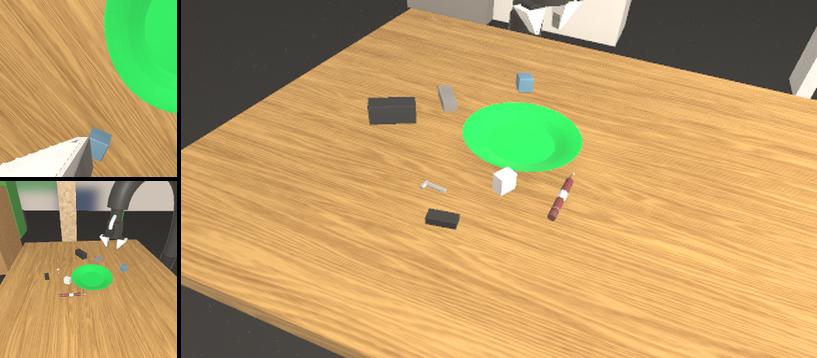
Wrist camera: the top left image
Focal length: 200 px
<question>Which one's further back, the spot at x=87, y=91 or the spot at x=12, y=142?
a: the spot at x=87, y=91
b: the spot at x=12, y=142</question>
<answer>b</answer>
<question>Camera-to-spot at x=23, y=96 range?
a: 0.294 m
b: 0.619 m
c: 1.303 m</question>
<answer>a</answer>
<question>Depth to the spot at x=167, y=63, please.
a: 0.228 m
b: 0.131 m</question>
<answer>a</answer>
<question>So how far away from us is the cube at pixel x=99, y=143 in this picture?
a: 0.255 m
b: 0.558 m</question>
<answer>a</answer>
